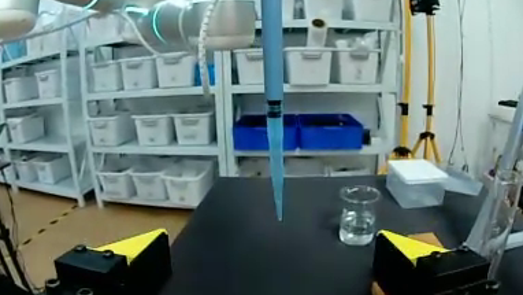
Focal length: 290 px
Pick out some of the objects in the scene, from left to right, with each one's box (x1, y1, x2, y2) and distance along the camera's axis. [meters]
white storage bin: [34, 69, 62, 99]; 1.881 m
white storage bin: [89, 113, 134, 147]; 1.988 m
white storage bin: [92, 62, 122, 93]; 1.939 m
white storage bin: [118, 56, 157, 91]; 1.869 m
white storage bin: [131, 115, 174, 145]; 1.974 m
white storage bin: [155, 52, 196, 88]; 1.810 m
white storage bin: [163, 161, 215, 207]; 1.943 m
white storage bin: [173, 111, 216, 145]; 1.989 m
blue storage bin: [233, 115, 298, 151]; 1.858 m
white storage bin: [233, 48, 264, 85]; 1.837 m
white storage bin: [285, 48, 331, 85]; 1.733 m
blue storage bin: [298, 114, 364, 151]; 1.815 m
glass beaker: [338, 185, 381, 246]; 0.419 m

